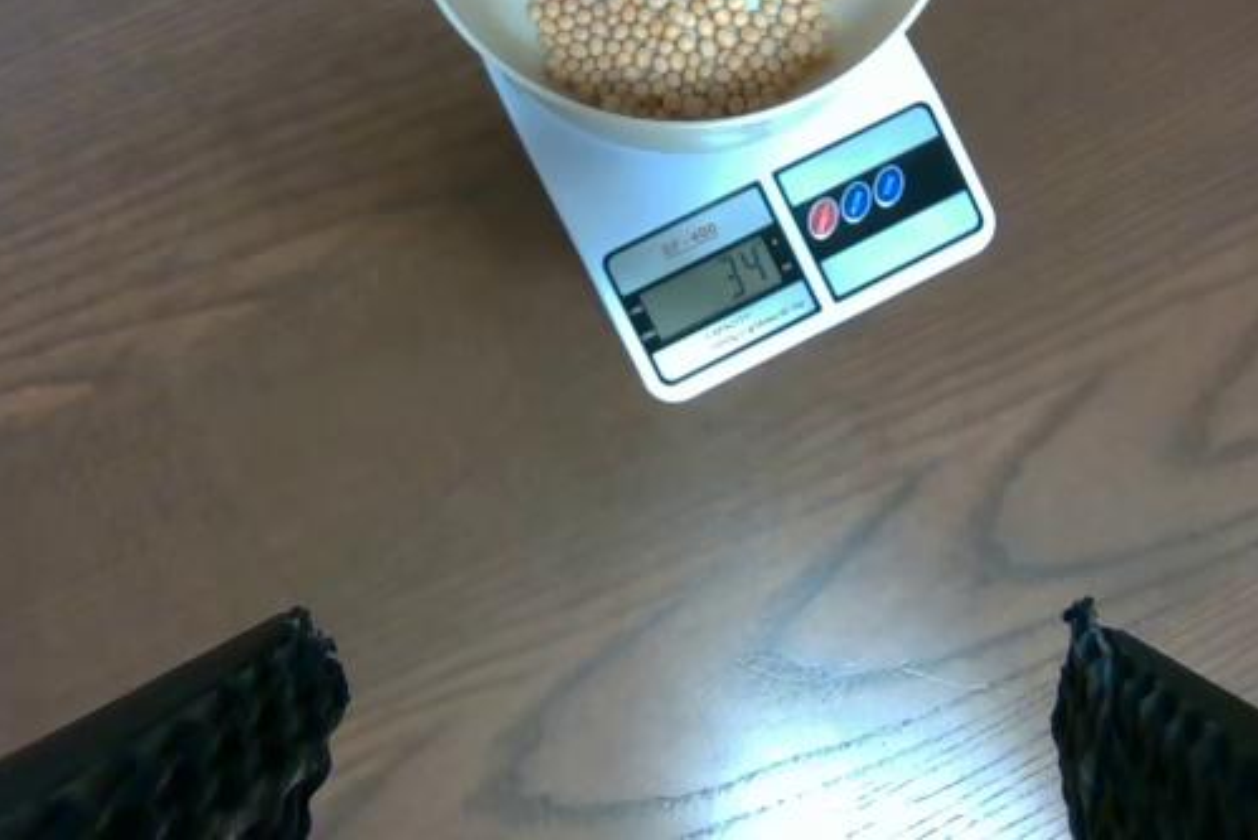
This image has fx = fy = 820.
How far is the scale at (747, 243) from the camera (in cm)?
31.7
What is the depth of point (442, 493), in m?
0.321
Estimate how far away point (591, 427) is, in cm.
32.4
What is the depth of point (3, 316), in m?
0.324
